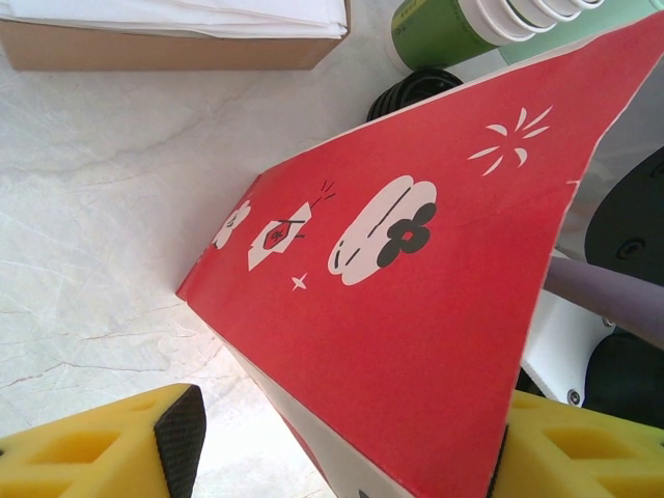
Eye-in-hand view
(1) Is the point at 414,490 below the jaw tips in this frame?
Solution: Yes.
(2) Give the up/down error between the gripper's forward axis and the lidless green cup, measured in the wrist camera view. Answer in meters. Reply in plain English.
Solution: I'd say 0.086m up.
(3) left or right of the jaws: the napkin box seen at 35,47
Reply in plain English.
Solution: Going by the photo, left.
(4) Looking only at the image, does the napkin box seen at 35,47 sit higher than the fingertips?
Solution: Yes.
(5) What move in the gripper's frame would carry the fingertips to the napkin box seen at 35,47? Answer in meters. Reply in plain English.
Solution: You'd move 0.156m to the left, 0.075m up and 0.175m forward.
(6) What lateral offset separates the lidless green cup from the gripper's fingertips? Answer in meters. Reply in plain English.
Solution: 0.085m to the right.
